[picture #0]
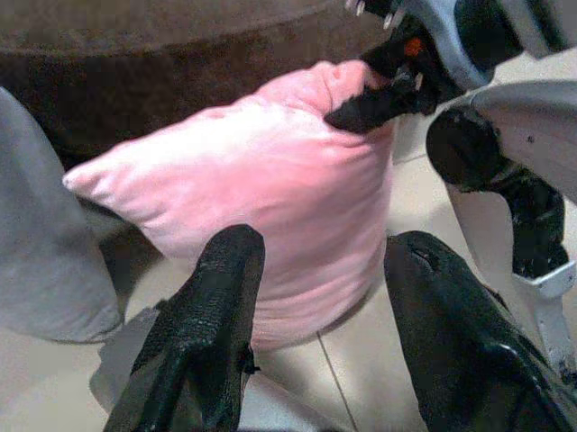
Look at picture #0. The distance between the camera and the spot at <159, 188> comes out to 28.2 centimeters.
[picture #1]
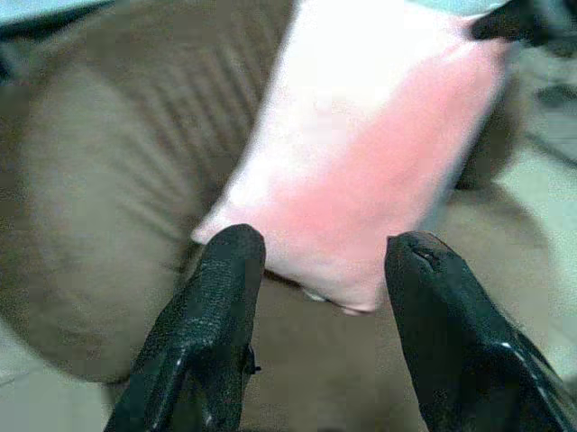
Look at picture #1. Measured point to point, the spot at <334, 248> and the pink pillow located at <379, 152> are 13.9 centimeters apart.
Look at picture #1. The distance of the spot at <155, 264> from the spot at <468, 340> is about 51.7 centimeters.
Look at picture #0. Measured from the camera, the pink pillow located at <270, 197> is 31.2 centimeters away.
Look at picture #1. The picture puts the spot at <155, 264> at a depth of 52.5 centimeters.
